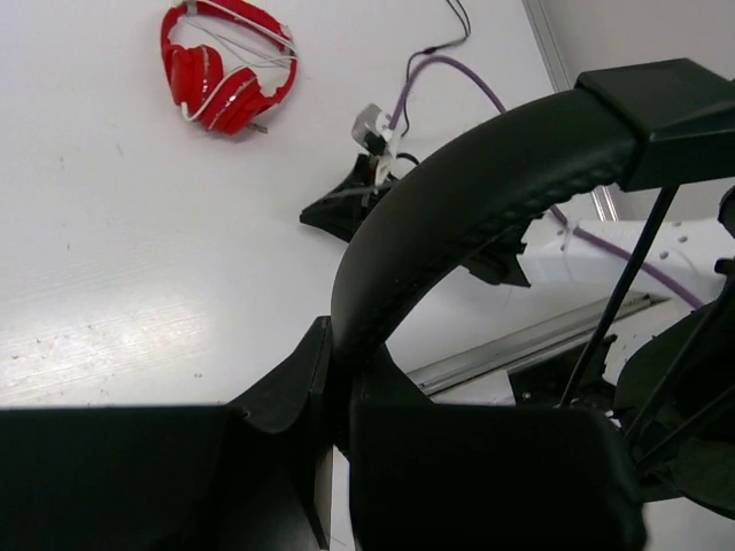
Query: distance from camera to the padded headband seen at x=458, y=207?
Result: The depth is 8.1 centimeters.
Query: Okay, the spot at x=248, y=123 versus the spot at x=600, y=426: which one's closer to the camera?
Result: the spot at x=600, y=426
Query: I'm trying to figure out if the spot at x=710, y=122 or the spot at x=217, y=109 is closer to the camera. Which?
Result: The spot at x=710, y=122 sits closer.
Query: what's the real distance the padded headband seen at x=458, y=207 to the spot at x=217, y=109
Result: It comes to 53.6 centimeters.
